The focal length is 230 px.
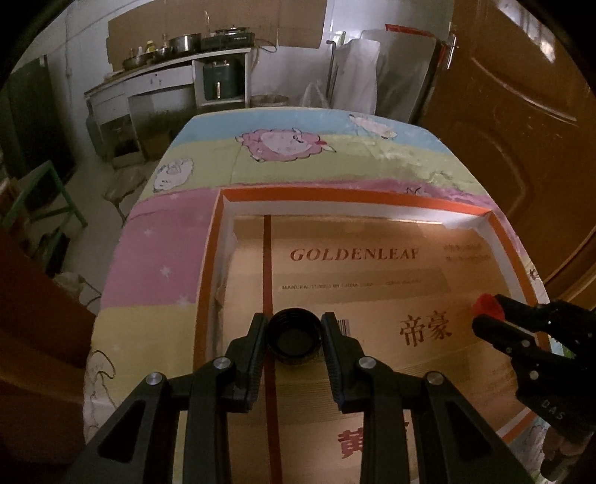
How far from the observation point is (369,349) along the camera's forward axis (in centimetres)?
13.5

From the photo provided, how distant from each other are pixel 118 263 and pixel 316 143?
28.2 centimetres

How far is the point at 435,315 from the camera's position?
5.89 inches

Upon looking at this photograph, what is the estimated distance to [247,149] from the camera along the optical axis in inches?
10.65

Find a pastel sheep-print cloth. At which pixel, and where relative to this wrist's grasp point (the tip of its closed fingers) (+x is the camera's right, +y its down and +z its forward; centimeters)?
[283,156], offset (-1.5, -16.3, 13.3)

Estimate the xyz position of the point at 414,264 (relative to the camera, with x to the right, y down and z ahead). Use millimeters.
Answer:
(100, 4, 176)

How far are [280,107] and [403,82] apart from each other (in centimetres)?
113.6

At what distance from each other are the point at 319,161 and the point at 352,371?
24.7 centimetres

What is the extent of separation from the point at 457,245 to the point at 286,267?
0.178m

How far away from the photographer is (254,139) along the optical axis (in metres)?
0.290

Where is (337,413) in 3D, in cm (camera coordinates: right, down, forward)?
(2.5, 9.1, 11.3)

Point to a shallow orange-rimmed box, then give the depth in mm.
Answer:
(335, 194), 182 mm

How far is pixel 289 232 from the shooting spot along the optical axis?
7.35 inches

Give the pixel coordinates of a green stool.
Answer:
(59, 185)

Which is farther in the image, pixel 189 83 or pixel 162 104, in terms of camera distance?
pixel 162 104

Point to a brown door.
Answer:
(522, 112)

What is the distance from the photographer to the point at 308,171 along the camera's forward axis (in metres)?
0.247

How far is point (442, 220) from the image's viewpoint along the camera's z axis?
0.208m

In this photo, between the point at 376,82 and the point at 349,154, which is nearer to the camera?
the point at 349,154

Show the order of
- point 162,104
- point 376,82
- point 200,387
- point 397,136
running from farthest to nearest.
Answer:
point 162,104, point 376,82, point 397,136, point 200,387

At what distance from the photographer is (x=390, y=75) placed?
1022 mm

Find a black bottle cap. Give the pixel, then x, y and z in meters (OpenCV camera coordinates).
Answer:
(295, 336), at (0.000, 0.039, 0.114)
